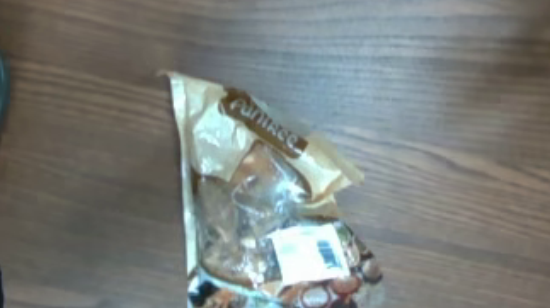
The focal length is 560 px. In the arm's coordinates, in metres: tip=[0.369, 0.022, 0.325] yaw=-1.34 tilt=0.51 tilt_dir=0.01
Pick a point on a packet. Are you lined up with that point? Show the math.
Packet: pixel (280, 262)
Spot straight below the gripper: (231, 145)
Offset right in the image ≈ 0.037 m
Offset up in the image ≈ -0.088 m
Image right, in the arm's axes = (cos(yaw), sin(yaw)) = (cos(-1.34), sin(-1.34)) = (0.229, -0.973)
Image up, in the arm's axes = (-sin(yaw), cos(yaw)) = (0.973, 0.229)
Move = offset right × image right + offset up × image up = 0.037 × (0.229, -0.973) + (-0.088) × (0.973, 0.229) = (-0.077, -0.056) m
Target = tip + move = (0.369, 0.022) + (-0.077, -0.056) = (0.292, -0.034) m
Length of the move = √((-0.077)² + (-0.056)²) = 0.095 m
Lined up (within 0.02 m)? 0.095 ≥ 0.02, so no
